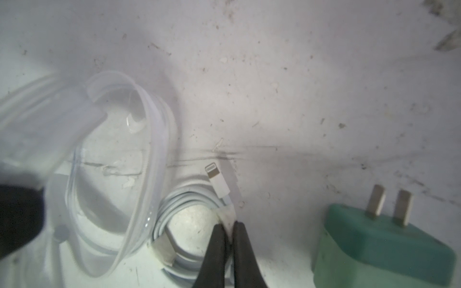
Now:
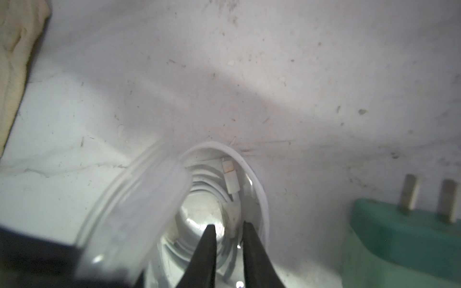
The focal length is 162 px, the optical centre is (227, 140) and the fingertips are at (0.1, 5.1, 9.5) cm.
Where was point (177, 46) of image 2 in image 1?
[162, 29]
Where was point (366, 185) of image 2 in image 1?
[339, 191]
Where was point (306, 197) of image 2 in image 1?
[287, 201]
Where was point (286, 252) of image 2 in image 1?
[266, 253]
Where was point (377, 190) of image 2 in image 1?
[348, 196]
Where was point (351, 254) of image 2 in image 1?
[325, 254]
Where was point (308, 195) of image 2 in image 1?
[290, 200]
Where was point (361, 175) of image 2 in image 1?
[336, 183]
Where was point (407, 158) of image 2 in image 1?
[372, 169]
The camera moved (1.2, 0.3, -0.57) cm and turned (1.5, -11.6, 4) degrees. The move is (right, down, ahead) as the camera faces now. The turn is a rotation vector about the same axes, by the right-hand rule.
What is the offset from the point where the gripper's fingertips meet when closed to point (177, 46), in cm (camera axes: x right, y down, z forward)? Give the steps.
In image 1: (162, 29)
Lens distortion: small
Corrected for the turn = (162, 29) rotated by (-1.5, 11.6, -4) degrees = (192, 45)
Shift in x = 192 − 177 = 15 px
Pixels from centre = 192 − 227 = -35 px
Depth = (focal length × move right − pixels from centre × move ahead) / shift = (162 × 1.2 − (-35) × (-0.57)) / 15 = (194.4 − 19.95) / 15 = 174.45 / 15 = 11.6 cm
Right of the camera ≈ -3.6 cm
Down from the camera ≈ -6.3 cm
From the fingertips = (right, down, depth) − fingertips = (-3.6, -6.3, 11.6) − (0.1, 5.1, 9.5) = (-3.7, -11.4, 2.1) cm
If I closed now, would that point be between the fingertips? no
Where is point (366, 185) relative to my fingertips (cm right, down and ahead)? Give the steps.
In image 1: (339, 191)
Lens distortion: small
Corrected for the turn = (339, 191) rotated by (-1.5, 11.6, -4) degrees = (402, 195)
Shift in x = 402 − 366 = 36 px
Pixels from centre = 402 − 227 = 175 px
Depth = (focal length × move right − pixels from centre × move ahead) / shift = (162 × 1.2 − 175 × (-0.57)) / 36 = (194.4 − (-99.75)) / 36 = 294.15 / 36 = 8.2 cm
Right of the camera ≈ 7.1 cm
Down from the camera ≈ 2.1 cm
From the fingertips = (right, down, depth) − fingertips = (7.1, 2.1, 8.2) − (0.1, 5.1, 9.5) = (7.0, -3.0, -1.3) cm
If I closed now, would that point be between the fingertips? no
